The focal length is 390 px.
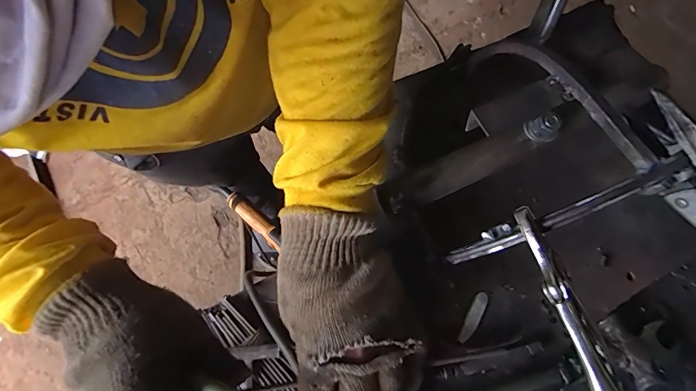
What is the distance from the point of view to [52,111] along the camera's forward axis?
251 millimetres

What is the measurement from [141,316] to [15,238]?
9.9 centimetres

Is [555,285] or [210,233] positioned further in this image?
[210,233]

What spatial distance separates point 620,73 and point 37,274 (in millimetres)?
439

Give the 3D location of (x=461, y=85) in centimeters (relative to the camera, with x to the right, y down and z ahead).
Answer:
(11.1, -10.7, 38.4)

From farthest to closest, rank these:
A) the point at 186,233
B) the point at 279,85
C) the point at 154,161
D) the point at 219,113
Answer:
the point at 186,233, the point at 154,161, the point at 219,113, the point at 279,85

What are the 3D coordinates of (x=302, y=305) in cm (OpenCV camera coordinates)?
(-3.0, 7.3, 26.0)

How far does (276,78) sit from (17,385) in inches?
51.24

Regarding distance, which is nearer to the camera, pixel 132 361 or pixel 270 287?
pixel 132 361

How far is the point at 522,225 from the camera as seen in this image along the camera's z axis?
0.257 metres

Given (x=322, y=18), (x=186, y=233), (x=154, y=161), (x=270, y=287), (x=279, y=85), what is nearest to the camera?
(x=322, y=18)

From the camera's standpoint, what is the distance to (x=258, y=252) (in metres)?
1.151

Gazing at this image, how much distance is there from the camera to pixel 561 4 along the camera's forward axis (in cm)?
33.9

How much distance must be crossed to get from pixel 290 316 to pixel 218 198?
1003 mm

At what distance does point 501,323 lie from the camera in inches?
13.55

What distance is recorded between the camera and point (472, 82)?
38.3 cm

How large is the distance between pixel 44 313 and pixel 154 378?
8.6cm

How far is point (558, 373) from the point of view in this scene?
320mm

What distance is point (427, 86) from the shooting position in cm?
39.7

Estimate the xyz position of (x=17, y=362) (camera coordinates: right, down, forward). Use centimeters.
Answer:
(-90.3, 45.6, 107.3)

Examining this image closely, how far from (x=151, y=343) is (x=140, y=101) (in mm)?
163

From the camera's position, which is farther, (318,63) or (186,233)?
(186,233)

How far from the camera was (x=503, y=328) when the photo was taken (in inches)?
13.51
